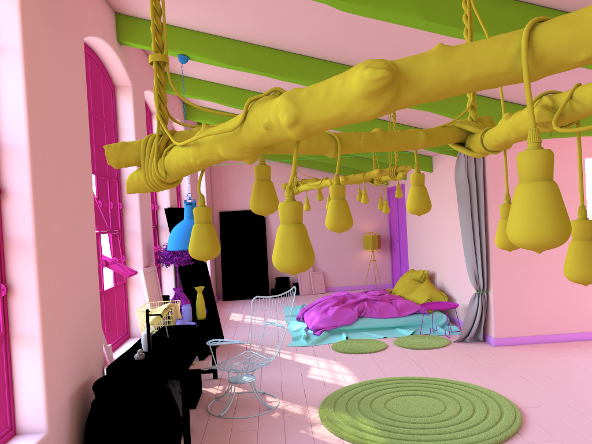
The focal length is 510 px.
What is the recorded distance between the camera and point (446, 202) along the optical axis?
29.0 feet

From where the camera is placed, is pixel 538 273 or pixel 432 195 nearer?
pixel 538 273

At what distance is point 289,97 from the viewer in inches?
42.2

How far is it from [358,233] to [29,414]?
10.5 m

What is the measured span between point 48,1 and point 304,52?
2458mm

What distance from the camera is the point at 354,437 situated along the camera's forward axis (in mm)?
4412

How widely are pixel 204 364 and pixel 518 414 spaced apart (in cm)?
407

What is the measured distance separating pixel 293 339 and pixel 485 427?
13.3ft

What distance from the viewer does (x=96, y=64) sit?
5176 millimetres

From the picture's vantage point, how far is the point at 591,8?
2.77 ft

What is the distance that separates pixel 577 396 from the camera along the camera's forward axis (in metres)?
5.16

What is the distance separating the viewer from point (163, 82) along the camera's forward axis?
5.71 ft

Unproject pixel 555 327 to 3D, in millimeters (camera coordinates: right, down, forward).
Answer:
(3651, 1402, 7220)

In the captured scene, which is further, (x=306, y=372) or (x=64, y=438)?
(x=306, y=372)

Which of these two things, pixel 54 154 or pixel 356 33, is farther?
pixel 356 33

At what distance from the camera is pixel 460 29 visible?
3317 mm

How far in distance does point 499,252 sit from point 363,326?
2527 mm

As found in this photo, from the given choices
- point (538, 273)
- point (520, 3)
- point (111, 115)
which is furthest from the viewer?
point (538, 273)

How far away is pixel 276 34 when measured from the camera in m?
4.86

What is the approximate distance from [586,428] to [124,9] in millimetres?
5752

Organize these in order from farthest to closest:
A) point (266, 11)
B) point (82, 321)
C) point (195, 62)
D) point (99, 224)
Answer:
point (195, 62) → point (99, 224) → point (266, 11) → point (82, 321)

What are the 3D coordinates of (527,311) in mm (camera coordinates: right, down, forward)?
(3251, 1171, 7198)

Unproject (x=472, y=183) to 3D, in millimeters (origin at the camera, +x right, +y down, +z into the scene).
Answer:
(2475, -622, 7185)
